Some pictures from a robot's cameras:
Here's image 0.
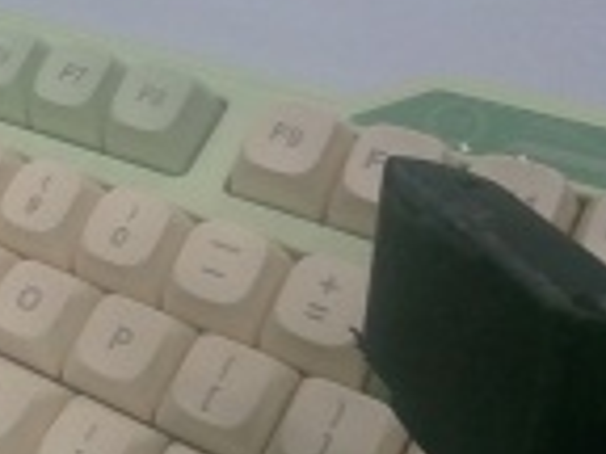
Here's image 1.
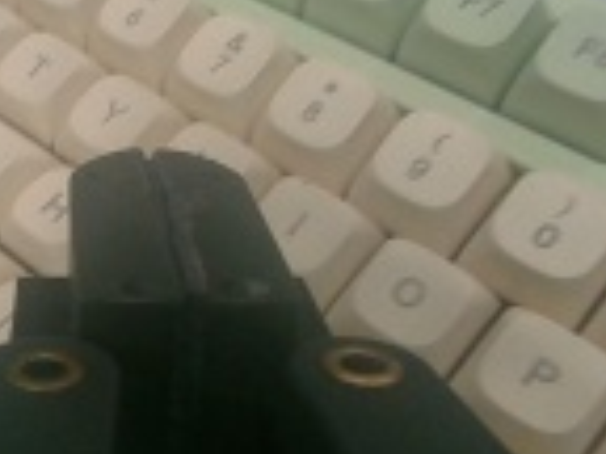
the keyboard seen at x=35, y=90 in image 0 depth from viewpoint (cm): 17.9
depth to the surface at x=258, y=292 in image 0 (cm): 15.2
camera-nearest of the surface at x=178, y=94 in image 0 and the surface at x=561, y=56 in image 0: surface at x=178, y=94 in image 0
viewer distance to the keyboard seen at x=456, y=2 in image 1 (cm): 15.2
